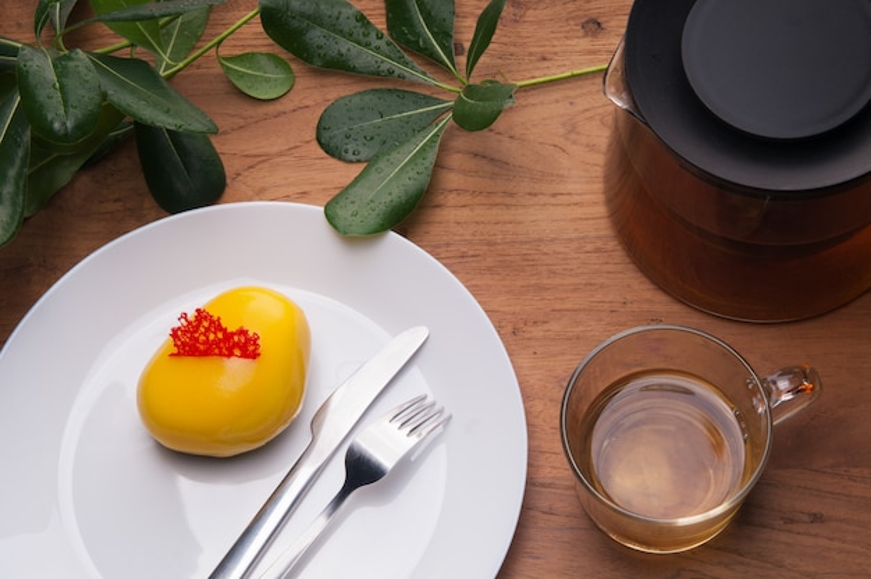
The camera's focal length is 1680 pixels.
Question: Quick one: depth of the red sugar decoration seen at (212, 337)? Roughly is fine.
Answer: Depth: 71 cm.

Question: Quick one: depth of the green foliage seen at (259, 74)? Roughly is fine.
Answer: Depth: 79 cm.

Question: Quick one: depth of the green leaf seen at (374, 121)? Roughly is fine.
Answer: Depth: 78 cm.

Question: Quick one: depth of the plant stem seen at (212, 43)? Roughly is fine.
Answer: Depth: 80 cm.

